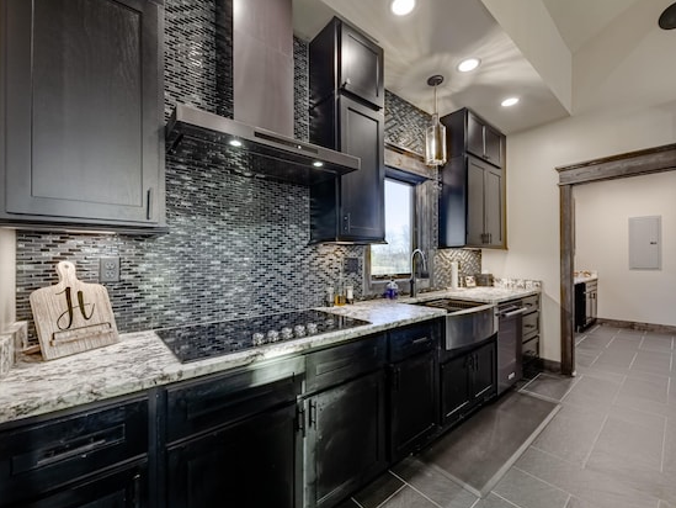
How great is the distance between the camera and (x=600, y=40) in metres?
3.11

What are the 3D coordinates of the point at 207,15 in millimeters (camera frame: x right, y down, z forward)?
(-771, -1404, 1718)

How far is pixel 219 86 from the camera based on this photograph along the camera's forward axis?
1.58 metres

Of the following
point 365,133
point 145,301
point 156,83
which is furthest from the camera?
point 365,133

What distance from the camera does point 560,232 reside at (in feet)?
11.1

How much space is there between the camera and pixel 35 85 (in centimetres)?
101

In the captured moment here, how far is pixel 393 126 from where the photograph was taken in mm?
2893

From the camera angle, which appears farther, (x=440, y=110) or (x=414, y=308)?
(x=440, y=110)

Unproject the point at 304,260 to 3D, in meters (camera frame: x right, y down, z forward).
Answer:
(-0.24, 0.05, 2.14)

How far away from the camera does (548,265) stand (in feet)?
11.5

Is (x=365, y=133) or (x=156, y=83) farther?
(x=365, y=133)

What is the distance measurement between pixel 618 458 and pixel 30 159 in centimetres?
351

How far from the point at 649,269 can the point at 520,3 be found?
209 inches

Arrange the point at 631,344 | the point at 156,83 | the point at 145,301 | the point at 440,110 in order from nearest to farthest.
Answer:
the point at 156,83 → the point at 145,301 → the point at 440,110 → the point at 631,344

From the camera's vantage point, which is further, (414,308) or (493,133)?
(493,133)

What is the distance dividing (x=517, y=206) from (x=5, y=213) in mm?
4388

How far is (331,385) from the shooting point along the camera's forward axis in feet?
4.85

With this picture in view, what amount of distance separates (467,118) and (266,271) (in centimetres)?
268

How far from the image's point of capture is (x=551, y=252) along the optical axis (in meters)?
3.48

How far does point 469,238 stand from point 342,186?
6.06ft

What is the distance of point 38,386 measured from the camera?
864mm

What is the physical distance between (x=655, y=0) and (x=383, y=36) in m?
2.73

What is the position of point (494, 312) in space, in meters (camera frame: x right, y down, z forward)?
(1.35, 0.51, 2.60)
